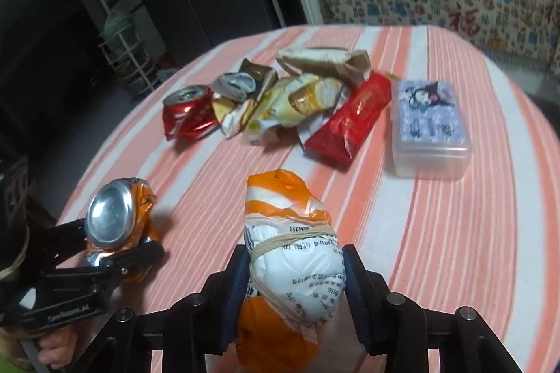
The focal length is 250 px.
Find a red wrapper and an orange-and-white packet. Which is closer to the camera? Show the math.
Red wrapper: pixel (341, 136), depth ≈ 17.0 cm
Orange-and-white packet: pixel (296, 284), depth ≈ 9.3 cm
Comparison: 9.3 < 17.0
Closer: orange-and-white packet
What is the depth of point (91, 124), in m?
1.515
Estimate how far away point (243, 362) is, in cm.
8.5
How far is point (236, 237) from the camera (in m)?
0.161
